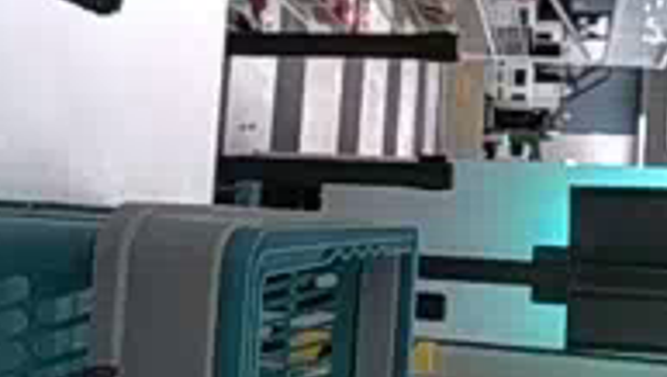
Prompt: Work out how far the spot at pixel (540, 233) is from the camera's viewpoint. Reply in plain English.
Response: Somewhere near 218 cm.

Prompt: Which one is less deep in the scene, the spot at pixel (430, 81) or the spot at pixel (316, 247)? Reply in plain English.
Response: The spot at pixel (316, 247) is nearer the lens.

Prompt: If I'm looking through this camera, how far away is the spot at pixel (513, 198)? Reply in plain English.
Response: That's 222 cm.

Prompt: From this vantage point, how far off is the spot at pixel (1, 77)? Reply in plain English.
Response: Depth: 50 cm.

